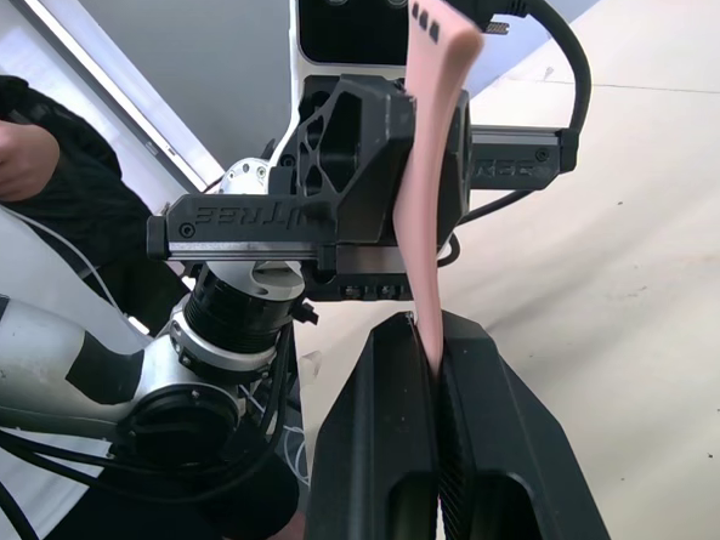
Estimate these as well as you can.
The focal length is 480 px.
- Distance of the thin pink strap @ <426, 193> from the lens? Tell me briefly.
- The thin pink strap @ <426, 193> lies at roughly 0.069 metres from the camera.
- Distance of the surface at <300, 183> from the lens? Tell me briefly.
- The surface at <300, 183> lies at roughly 0.122 metres from the camera.
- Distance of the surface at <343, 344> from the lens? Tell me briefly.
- The surface at <343, 344> lies at roughly 0.407 metres from the camera.
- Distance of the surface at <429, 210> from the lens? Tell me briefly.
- The surface at <429, 210> lies at roughly 0.070 metres from the camera.
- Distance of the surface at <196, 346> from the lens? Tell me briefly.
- The surface at <196, 346> lies at roughly 0.275 metres from the camera.
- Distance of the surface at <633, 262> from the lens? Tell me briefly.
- The surface at <633, 262> lies at roughly 0.283 metres from the camera.
